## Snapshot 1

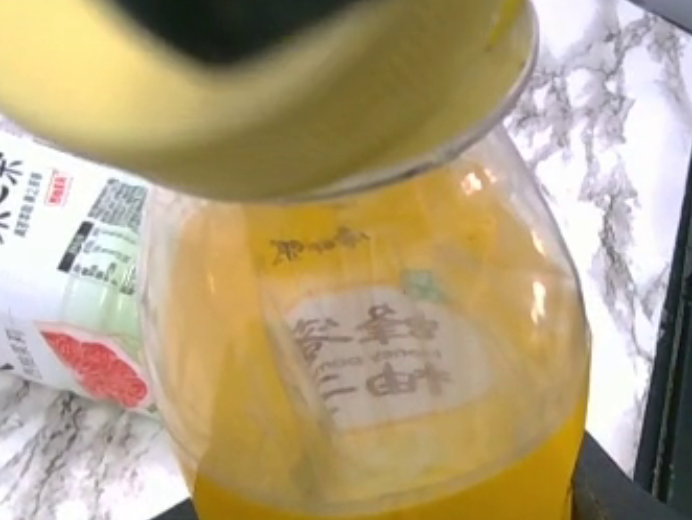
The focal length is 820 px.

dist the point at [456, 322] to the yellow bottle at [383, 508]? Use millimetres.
20
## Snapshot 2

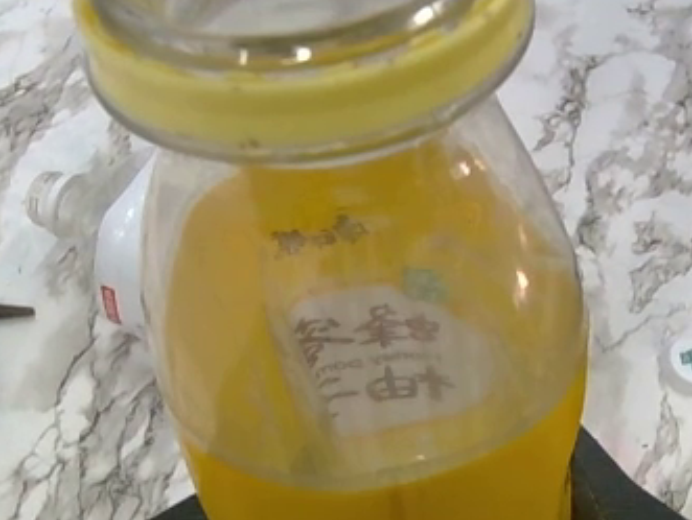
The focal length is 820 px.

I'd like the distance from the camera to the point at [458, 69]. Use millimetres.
63
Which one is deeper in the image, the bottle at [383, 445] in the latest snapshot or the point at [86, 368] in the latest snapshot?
point at [86, 368] in the latest snapshot
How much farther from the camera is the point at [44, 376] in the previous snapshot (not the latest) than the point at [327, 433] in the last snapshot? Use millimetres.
268
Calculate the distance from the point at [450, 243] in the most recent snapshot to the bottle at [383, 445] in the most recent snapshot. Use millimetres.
20
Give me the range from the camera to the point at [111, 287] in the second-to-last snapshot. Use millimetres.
318
